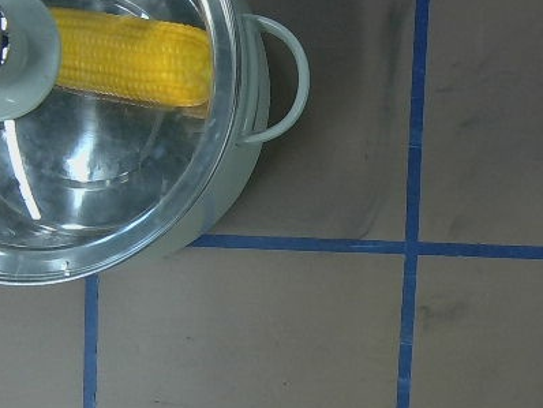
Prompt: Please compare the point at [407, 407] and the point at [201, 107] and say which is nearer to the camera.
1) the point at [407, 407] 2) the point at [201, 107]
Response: 2) the point at [201, 107]

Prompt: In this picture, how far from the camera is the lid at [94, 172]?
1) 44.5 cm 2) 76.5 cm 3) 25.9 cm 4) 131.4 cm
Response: 1) 44.5 cm

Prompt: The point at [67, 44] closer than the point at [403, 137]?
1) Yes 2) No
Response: 1) Yes

